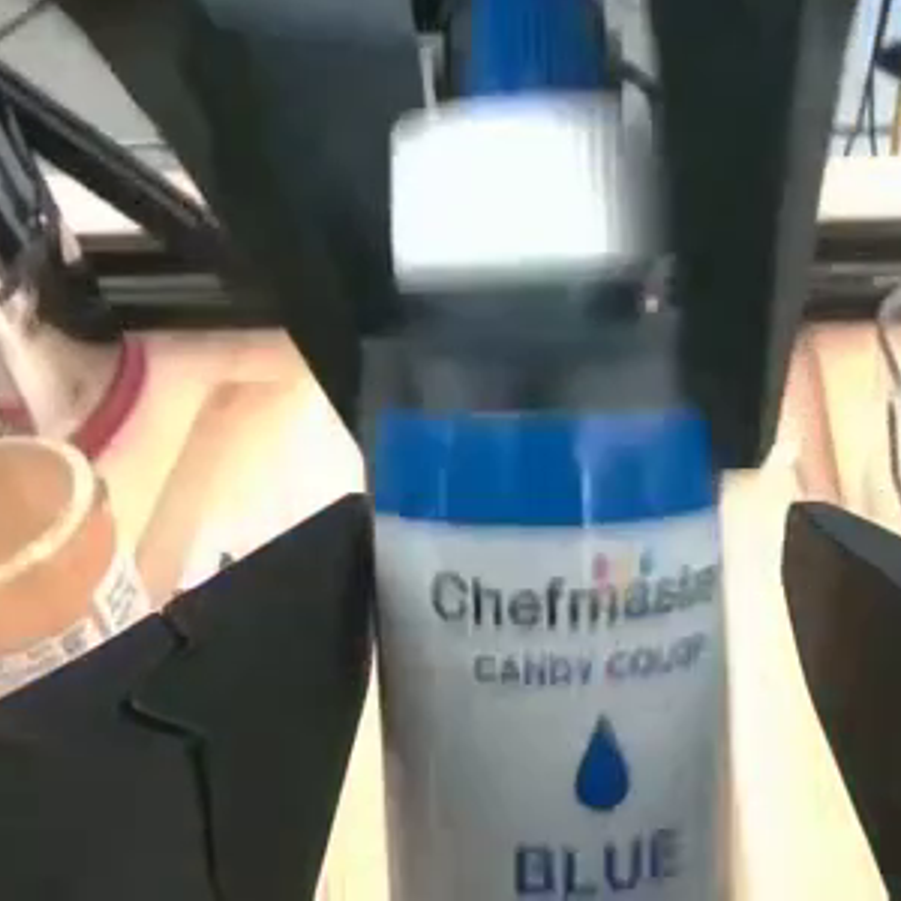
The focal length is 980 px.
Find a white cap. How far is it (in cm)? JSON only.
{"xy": [524, 208], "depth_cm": 8.5}
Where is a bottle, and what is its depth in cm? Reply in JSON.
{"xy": [536, 433], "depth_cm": 8.1}
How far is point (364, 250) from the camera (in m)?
0.102
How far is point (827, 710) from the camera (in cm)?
9.4
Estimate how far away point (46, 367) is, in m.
0.435
